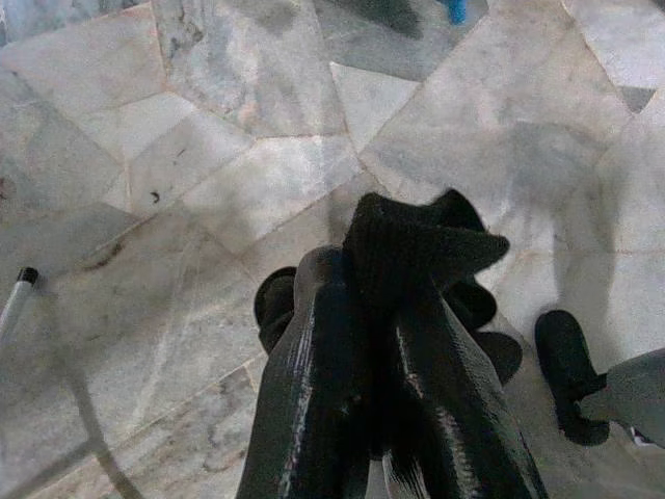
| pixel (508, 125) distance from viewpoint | 0.706 m |
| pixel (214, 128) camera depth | 0.727 m |
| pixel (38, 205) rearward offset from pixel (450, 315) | 0.664 m |
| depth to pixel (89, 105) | 0.753 m |
